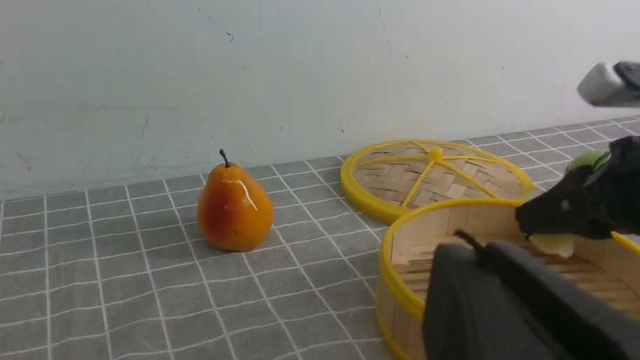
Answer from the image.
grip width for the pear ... 7.8 cm.
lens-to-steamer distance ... 47.6 cm.
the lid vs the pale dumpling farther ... The lid.
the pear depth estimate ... 61.2 cm.
